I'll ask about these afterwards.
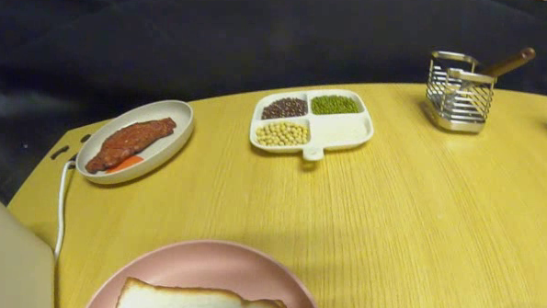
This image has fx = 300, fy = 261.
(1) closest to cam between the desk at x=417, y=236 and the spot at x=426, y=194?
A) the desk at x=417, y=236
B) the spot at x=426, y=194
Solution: A)
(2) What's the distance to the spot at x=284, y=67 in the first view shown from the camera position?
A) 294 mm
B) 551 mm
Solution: B)
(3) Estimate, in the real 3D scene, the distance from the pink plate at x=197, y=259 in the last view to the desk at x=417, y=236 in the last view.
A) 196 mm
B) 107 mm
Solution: A)
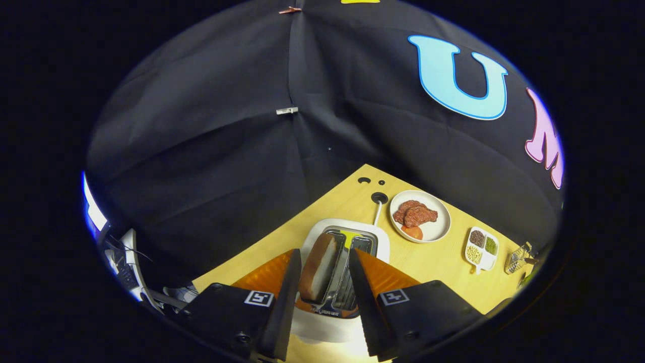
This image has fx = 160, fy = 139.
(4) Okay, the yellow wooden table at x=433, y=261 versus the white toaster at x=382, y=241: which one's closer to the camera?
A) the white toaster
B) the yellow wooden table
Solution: A)
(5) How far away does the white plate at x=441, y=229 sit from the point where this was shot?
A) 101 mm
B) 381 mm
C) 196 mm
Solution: B)
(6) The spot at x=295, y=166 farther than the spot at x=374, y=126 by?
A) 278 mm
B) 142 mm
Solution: A)
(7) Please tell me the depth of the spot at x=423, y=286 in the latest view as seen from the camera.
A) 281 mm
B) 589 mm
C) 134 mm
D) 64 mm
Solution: D)
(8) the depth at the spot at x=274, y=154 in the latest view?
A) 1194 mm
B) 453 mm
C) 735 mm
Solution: C)
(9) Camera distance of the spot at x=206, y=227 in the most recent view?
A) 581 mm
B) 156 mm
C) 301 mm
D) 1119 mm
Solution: A)
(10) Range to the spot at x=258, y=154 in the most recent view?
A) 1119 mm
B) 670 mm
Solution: B)
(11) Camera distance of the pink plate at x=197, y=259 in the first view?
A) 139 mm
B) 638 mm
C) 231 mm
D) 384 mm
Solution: C)
